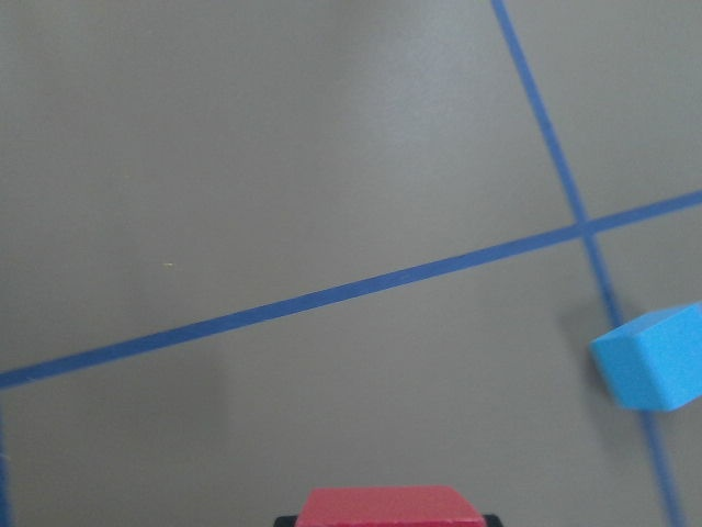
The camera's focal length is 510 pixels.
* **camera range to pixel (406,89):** 36.6 cm
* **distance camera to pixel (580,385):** 33.4 cm
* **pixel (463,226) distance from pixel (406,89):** 10.8 cm
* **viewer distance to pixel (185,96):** 34.7 cm
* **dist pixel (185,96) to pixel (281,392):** 20.9 cm
